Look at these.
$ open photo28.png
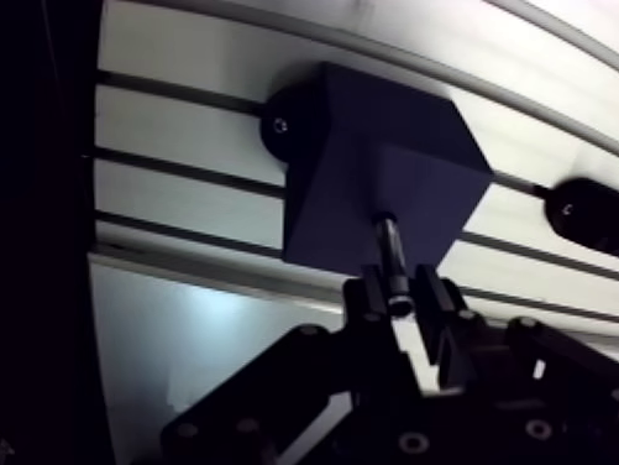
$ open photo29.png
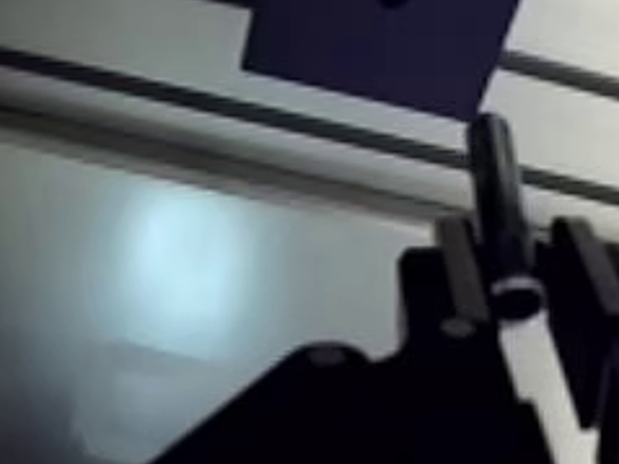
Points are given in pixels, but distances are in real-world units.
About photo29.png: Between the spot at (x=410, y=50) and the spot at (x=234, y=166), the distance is 13.6 centimeters.
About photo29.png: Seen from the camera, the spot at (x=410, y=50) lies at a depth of 28.9 centimeters.
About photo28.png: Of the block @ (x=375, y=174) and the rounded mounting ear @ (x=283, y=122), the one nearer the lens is the block.
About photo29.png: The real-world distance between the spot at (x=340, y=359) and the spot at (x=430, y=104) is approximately 18.1 centimeters.
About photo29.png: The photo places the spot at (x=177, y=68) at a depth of 38.2 centimeters.
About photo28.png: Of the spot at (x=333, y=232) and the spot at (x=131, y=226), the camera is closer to the spot at (x=333, y=232).
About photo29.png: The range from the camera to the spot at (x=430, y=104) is 30.0 centimeters.
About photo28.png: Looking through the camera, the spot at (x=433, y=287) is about 15.6 centimeters away.
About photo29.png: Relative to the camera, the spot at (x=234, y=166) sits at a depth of 40.8 centimeters.
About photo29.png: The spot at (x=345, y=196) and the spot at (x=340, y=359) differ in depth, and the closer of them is the spot at (x=340, y=359).
